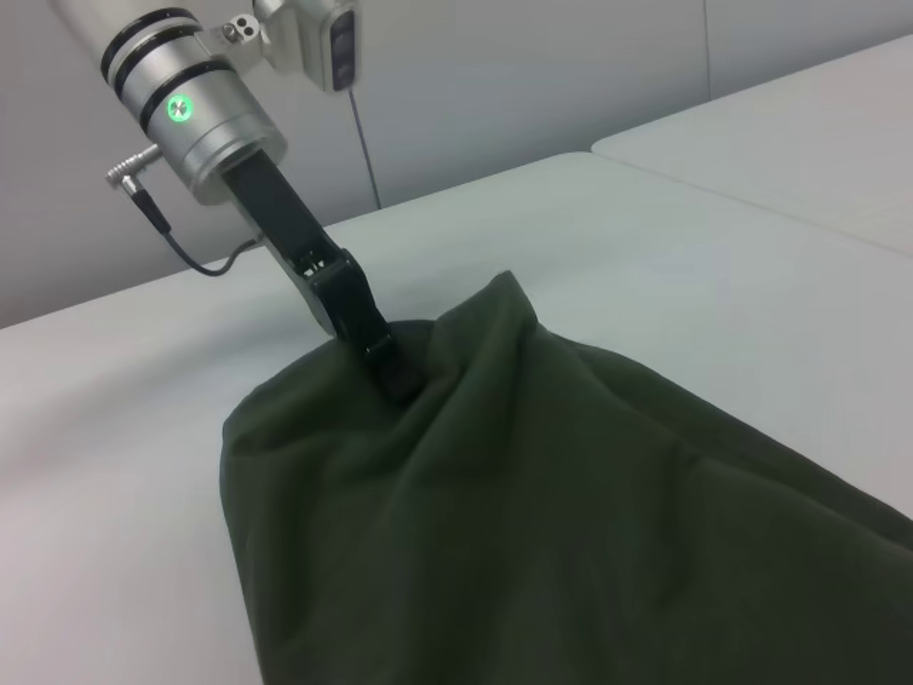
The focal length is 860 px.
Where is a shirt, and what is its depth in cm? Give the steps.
Position in the image: (571, 498)
Edge pixels: (220, 478), (839, 478)
Size in the image = 839 - 220 = 619 px
True size: about 30.1 cm
Depth = focal length * true size / size in the image = 860 * 30.1 / 619 = 41.8 cm
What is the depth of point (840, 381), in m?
0.436
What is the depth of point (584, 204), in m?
0.752
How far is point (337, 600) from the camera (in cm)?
35.7
